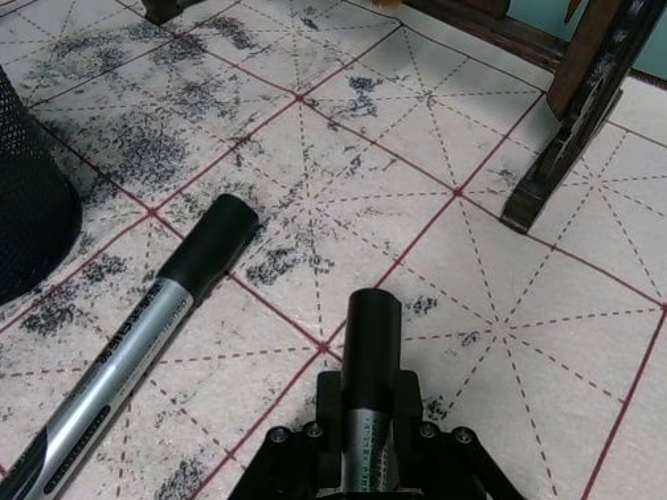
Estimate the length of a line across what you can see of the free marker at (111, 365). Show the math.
Actual size ≈ 1.7 cm
Endpoints: (98, 355), (137, 384)
Apparent size = sqrt((137 - 98)^2 + (384 - 355)^2) = 49 px
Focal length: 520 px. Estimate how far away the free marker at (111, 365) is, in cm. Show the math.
Depth = focal length * actual size / apparent size = 520 * 1.7 / 49 = 18.0 cm
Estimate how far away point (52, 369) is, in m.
0.19
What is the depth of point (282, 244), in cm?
22.6
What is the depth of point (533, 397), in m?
0.19
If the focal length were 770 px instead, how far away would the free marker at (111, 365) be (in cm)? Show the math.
Depth = focal length * actual size / apparent size = 770 * 1.7 / 49 = 26.7 cm
